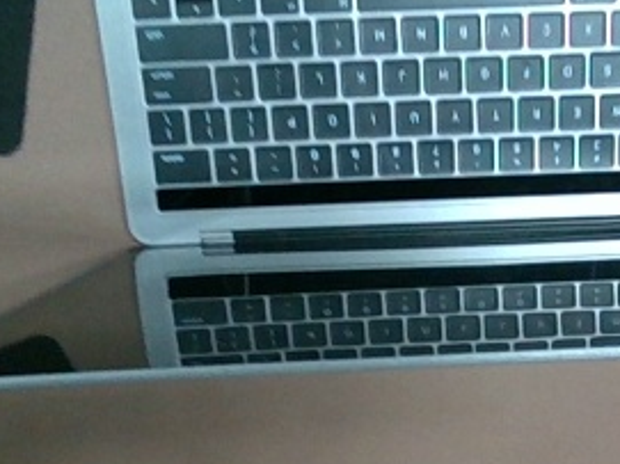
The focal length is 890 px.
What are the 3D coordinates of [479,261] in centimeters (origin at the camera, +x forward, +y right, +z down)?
(38.6, 7.5, 1.3)

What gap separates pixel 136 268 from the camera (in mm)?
420

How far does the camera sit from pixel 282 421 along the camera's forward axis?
46.0 cm

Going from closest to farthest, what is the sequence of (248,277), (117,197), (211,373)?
(211,373) → (248,277) → (117,197)

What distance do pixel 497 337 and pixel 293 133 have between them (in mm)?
170

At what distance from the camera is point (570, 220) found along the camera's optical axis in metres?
0.415

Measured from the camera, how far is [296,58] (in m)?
0.414

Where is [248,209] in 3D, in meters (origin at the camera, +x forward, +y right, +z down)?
(0.432, -0.028, -0.010)

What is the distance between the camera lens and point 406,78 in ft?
1.342

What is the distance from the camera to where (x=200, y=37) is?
0.417 metres

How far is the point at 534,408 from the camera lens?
44.2cm

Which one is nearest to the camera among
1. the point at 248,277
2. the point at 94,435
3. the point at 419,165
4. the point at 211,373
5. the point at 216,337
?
the point at 211,373

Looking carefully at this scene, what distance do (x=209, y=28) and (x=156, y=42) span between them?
2.5cm

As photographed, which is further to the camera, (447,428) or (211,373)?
(447,428)

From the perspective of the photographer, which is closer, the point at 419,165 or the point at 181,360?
the point at 181,360

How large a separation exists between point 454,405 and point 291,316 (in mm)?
158

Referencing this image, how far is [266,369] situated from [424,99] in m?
0.182

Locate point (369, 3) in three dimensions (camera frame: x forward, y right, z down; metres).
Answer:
(0.404, 0.028, -0.101)

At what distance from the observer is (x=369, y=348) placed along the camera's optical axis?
11.33 inches

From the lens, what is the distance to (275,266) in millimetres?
400

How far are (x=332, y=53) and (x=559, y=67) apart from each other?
10.3 cm

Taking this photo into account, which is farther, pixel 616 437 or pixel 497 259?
pixel 616 437
